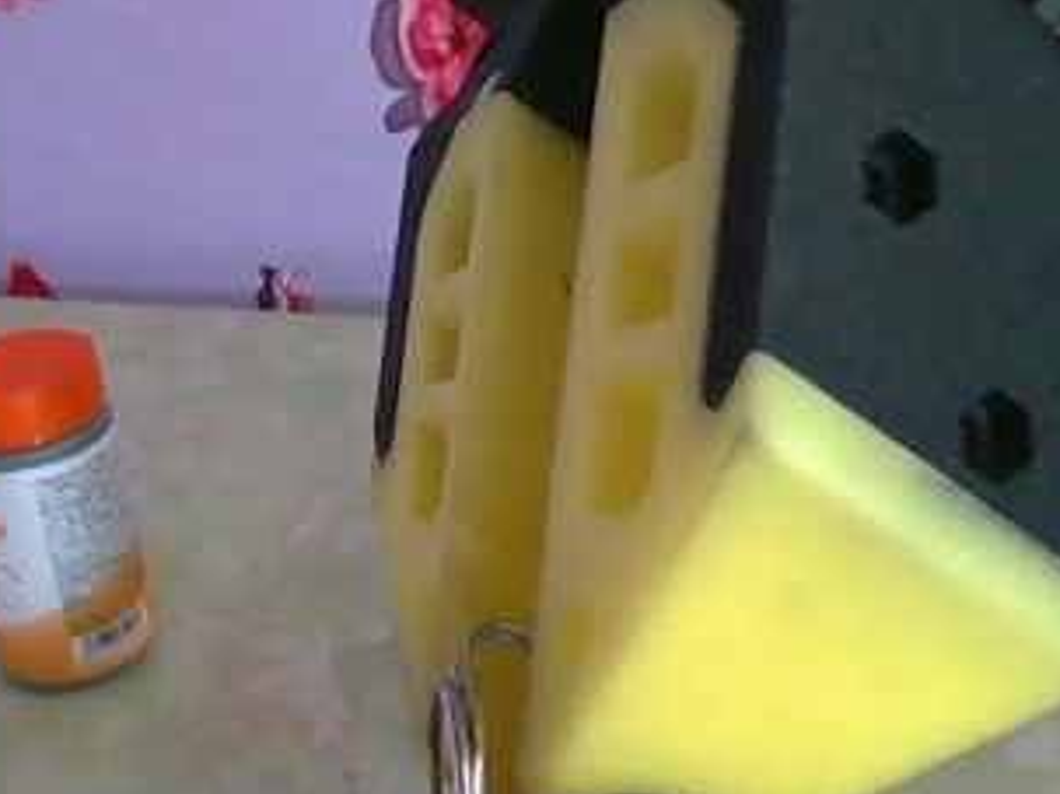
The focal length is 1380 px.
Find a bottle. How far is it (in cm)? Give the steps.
Position in the image: (40, 487)
Endpoints: (5, 337), (82, 682)
Span in the image = sqrt((82 - 5)^2 + (682 - 337)^2) = 353 px
Real span: about 11.3 cm
Distance from the camera = focal length * real span / span in the image = 1380 * 11.3 / 353 = 44.2 cm
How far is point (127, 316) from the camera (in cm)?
75.0
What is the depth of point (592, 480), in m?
0.098
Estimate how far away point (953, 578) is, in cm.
8.5
